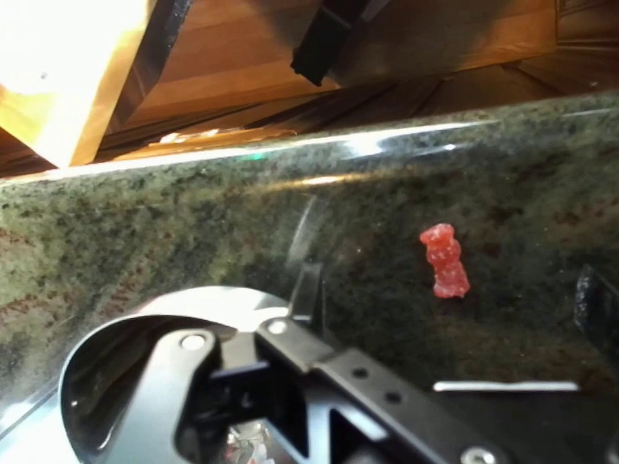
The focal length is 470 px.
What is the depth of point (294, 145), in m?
0.193
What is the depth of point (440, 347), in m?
0.201
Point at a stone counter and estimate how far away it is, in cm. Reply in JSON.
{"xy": [105, 257], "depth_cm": 22.4}
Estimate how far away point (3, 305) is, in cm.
25.1
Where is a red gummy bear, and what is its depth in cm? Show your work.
Pixel: (445, 261)
Edge pixels: (435, 225), (455, 297)
Span in the image = √((455 − 435)² + (297 − 225)²) = 75 px
True span ≈ 2.9 cm
Depth = focal length × true span ÷ span in the image = 470 × 2.9 ÷ 75 = 18.2 cm
